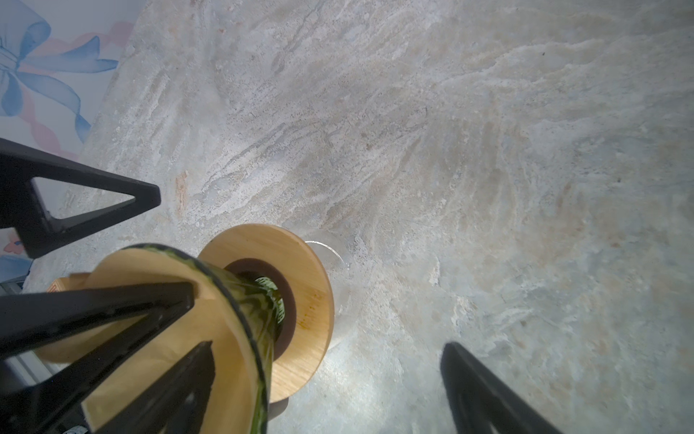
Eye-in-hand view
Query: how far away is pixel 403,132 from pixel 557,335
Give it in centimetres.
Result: Approximately 21.7 centimeters
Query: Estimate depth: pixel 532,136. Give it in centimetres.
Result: Approximately 22.1 centimeters
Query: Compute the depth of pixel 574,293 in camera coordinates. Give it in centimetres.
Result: Approximately 20.6 centimeters
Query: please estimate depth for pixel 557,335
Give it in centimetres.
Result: Approximately 20.7 centimeters
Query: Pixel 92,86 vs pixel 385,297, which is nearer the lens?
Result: Pixel 385,297
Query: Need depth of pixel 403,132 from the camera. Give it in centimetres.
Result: Approximately 25.1 centimeters
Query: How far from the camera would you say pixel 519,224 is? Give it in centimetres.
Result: Approximately 21.9 centimeters
